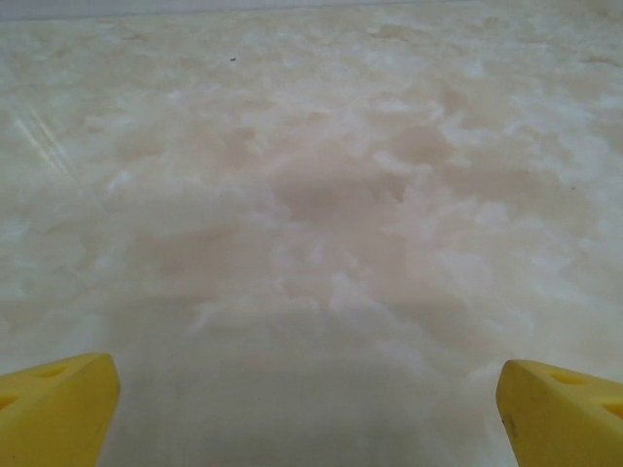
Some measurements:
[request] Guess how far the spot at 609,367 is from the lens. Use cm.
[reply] 15.0 cm.
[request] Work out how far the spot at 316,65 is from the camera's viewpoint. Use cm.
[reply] 29.0 cm.
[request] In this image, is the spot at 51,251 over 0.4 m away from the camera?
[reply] No.
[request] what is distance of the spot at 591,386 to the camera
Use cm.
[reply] 7.4 cm.
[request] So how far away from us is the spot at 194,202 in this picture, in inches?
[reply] 8.2 in.
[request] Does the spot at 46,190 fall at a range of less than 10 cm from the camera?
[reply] No.
